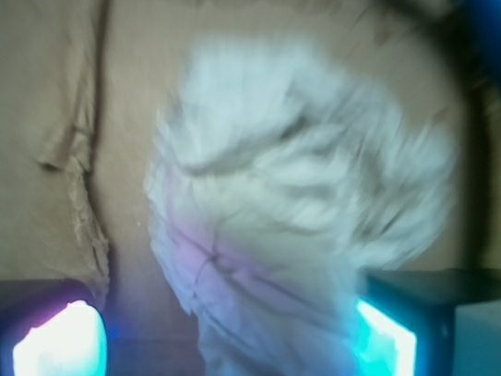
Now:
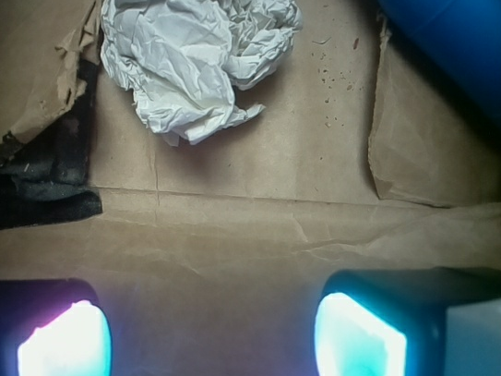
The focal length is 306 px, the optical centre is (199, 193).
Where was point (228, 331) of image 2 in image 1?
out of view
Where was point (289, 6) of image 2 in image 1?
moved
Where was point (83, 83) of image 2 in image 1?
moved
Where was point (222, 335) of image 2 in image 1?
out of view
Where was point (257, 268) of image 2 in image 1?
out of view
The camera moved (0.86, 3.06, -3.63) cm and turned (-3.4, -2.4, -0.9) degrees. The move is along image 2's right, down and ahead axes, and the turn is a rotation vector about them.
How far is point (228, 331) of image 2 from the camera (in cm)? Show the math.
In image 1: out of view, so can't triangulate
Depth by eye ≈ 10.5 cm
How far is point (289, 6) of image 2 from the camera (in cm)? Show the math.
In image 1: it moved, so can't triangulate
Depth by eye ≈ 8.5 cm
